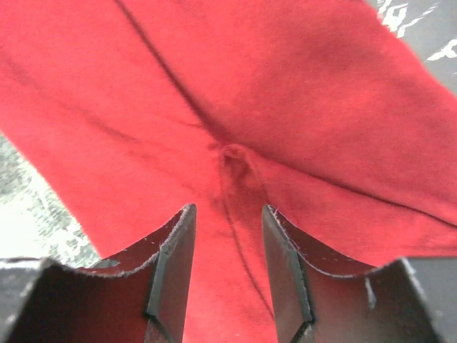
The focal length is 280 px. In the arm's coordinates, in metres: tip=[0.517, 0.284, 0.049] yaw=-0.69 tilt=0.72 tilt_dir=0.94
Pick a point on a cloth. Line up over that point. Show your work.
Cloth: pixel (230, 106)
Spot straight below the gripper: (231, 197)
Error right in the picture ≈ 0.001 m
Error up in the picture ≈ 0.057 m
Picture right, in the arm's axes = (cos(yaw), sin(yaw)) = (cos(-0.69), sin(-0.69)) = (0.771, -0.637)
Picture up, in the arm's axes = (-sin(yaw), cos(yaw)) = (0.637, 0.771)
Move = error right × picture right + error up × picture up = 0.001 × (0.771, -0.637) + 0.057 × (0.637, 0.771) = (0.037, 0.043) m
Goal = tip + move = (0.517, 0.284) + (0.037, 0.043) = (0.554, 0.327) m
Distance to move = √(0.037² + 0.043²) = 0.057 m
Already lined up (within 0.02 m)? 0.057 ≥ 0.02, so no
